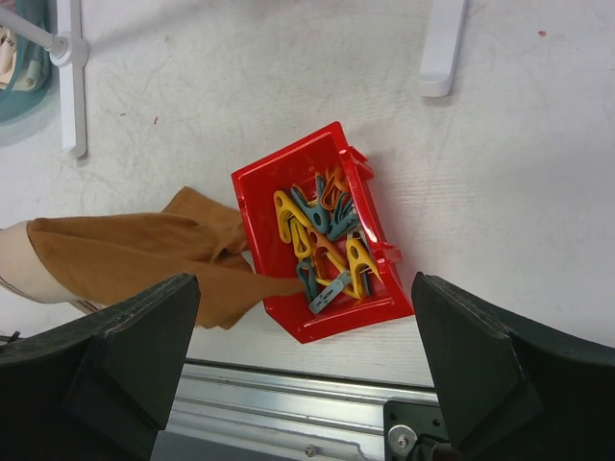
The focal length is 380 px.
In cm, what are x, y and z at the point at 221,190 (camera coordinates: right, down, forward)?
(-10.6, -4.8, 47.5)

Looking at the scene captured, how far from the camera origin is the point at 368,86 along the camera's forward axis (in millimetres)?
402

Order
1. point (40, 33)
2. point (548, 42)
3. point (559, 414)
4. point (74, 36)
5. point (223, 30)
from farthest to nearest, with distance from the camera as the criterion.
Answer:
point (74, 36)
point (40, 33)
point (223, 30)
point (548, 42)
point (559, 414)

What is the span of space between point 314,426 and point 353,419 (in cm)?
4.6

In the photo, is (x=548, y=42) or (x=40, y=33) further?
(x=40, y=33)

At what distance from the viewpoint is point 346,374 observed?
39.0 centimetres

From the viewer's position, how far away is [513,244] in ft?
1.10

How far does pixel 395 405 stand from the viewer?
362 mm

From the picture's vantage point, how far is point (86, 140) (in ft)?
1.95

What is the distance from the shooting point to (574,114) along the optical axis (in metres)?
0.32

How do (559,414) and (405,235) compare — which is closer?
(559,414)

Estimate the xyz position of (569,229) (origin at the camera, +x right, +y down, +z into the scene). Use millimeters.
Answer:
(223, 0, 317)

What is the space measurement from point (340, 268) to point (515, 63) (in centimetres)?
25.0

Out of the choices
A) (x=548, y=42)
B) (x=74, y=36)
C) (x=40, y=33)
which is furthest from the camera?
(x=74, y=36)

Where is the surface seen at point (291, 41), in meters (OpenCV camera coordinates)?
(-0.017, -0.222, 0.446)

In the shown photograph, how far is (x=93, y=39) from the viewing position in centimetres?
60.5

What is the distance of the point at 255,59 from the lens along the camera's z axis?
467 millimetres

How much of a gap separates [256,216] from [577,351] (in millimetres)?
317

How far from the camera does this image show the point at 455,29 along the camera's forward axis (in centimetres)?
35.0

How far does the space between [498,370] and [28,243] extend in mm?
298

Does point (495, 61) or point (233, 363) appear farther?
point (233, 363)

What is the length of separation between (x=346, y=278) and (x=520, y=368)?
29.5cm
